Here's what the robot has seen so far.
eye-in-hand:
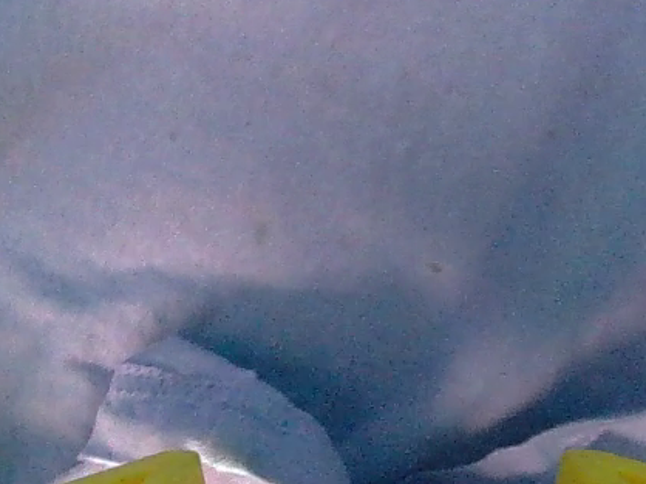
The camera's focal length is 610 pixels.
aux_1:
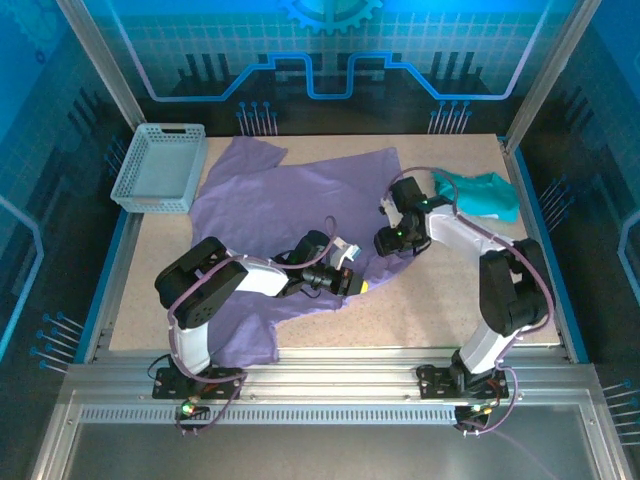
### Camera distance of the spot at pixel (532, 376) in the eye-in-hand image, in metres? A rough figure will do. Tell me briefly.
That's 0.14 metres.

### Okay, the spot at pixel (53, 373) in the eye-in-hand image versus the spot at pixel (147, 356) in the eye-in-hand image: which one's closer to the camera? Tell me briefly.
the spot at pixel (147, 356) in the eye-in-hand image

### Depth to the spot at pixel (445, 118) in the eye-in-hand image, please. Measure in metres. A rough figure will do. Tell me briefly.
Approximately 0.14 metres.

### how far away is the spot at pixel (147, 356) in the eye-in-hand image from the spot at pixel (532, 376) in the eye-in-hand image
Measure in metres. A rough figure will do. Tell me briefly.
It comes to 0.09 metres.

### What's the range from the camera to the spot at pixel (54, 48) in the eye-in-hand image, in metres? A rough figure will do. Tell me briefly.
0.15 metres or so.

